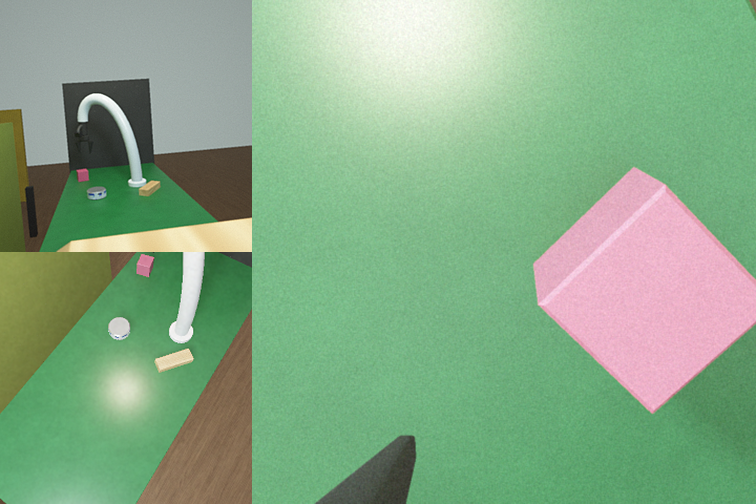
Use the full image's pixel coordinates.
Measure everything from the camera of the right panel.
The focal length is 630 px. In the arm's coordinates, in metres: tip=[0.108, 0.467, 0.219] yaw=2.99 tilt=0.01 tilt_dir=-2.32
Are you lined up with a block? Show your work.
Block: pixel (648, 289)
Where the gripper would land: (547, 248)
Gap right in the picture ≈ 0.029 m
Gap up in the picture ≈ -0.001 m
Picture right, in the arm's axes = (cos(yaw), sin(yaw)) = (cos(2.99), sin(2.99)) = (-0.989, 0.151)
Picture up, in the arm's axes = (-sin(yaw), cos(yaw)) = (-0.151, -0.989)
Move = gap right × picture right + gap up × picture up = 0.029 × (-0.989, 0.151) + (-0.001) × (-0.151, -0.989) = (-0.029, 0.005) m
New position = tip + move = (0.108, 0.467) + (-0.029, 0.005) = (0.079, 0.472) m
Length of the move = √((-0.029)² + 0.005²) = 0.029 m
Lined up (within 0.02 m)? 0.029 ≥ 0.02, so no
